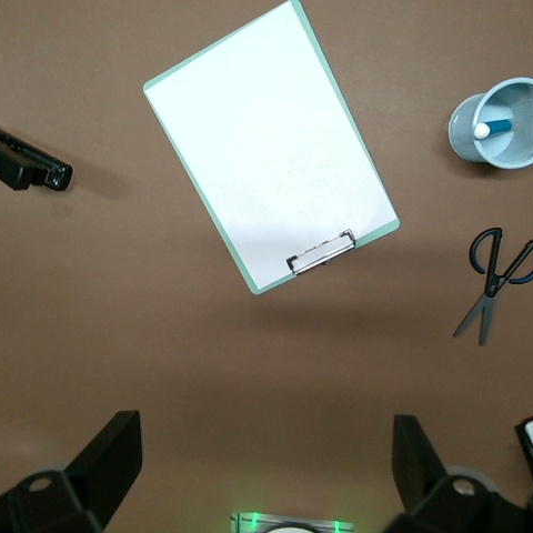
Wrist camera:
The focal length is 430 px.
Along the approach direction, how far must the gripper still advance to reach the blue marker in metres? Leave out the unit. 0.280
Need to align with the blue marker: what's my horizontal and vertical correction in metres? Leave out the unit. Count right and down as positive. (+0.194, -0.162)
